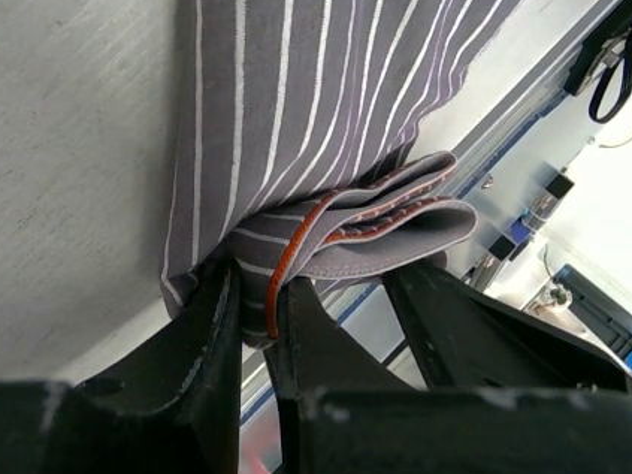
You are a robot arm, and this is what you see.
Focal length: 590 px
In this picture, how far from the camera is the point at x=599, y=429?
Around 3.3 cm.
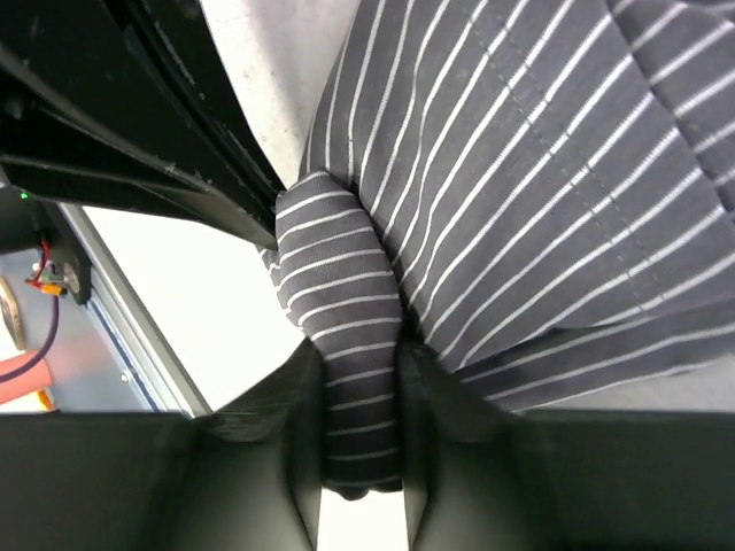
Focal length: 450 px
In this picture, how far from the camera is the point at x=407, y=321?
Around 13.4 cm.
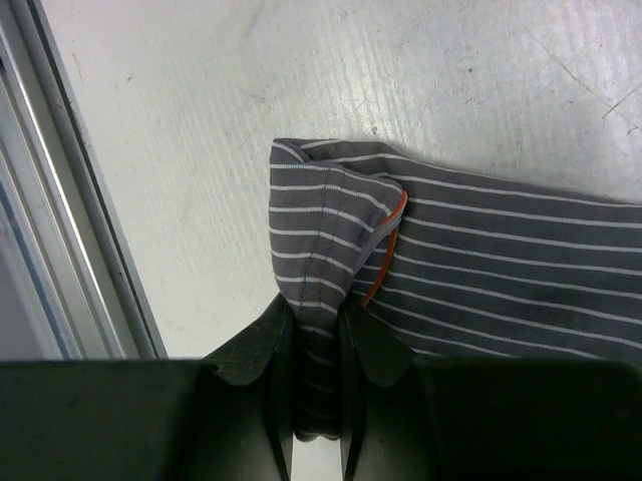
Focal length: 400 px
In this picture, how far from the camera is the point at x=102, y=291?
Around 24.3 cm.
